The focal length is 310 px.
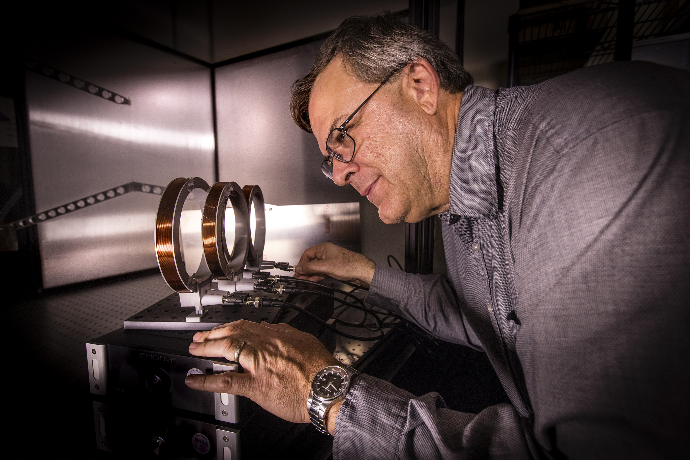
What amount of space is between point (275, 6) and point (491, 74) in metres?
0.88

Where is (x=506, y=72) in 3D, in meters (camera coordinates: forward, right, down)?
(1.30, 0.69, -0.67)

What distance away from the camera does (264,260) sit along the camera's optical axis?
1.11 meters

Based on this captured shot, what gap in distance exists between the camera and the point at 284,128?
1.19 m

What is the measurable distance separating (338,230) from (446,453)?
0.92 metres

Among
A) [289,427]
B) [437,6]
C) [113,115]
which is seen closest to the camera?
[289,427]

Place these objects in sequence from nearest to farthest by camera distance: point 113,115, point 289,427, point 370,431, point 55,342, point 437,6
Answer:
point 370,431 < point 289,427 < point 55,342 < point 113,115 < point 437,6

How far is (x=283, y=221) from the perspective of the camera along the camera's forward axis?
1222mm

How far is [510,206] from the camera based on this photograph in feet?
1.75

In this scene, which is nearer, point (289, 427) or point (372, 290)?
point (289, 427)

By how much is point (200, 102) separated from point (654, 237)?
1297 mm

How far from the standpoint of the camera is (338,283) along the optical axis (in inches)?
48.6

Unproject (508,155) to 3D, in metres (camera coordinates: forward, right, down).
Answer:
(0.56, 0.30, -0.14)

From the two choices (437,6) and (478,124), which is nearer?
(478,124)

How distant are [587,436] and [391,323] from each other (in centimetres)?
77

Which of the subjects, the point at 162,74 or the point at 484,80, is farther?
the point at 484,80

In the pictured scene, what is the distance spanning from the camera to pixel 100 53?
2.71 feet

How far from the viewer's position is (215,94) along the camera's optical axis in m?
1.20

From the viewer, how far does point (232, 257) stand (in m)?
0.86

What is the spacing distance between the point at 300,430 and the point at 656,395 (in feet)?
1.75

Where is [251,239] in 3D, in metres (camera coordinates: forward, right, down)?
(0.91, -0.28, 0.03)

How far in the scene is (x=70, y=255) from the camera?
79cm

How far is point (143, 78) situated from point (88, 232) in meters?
0.50
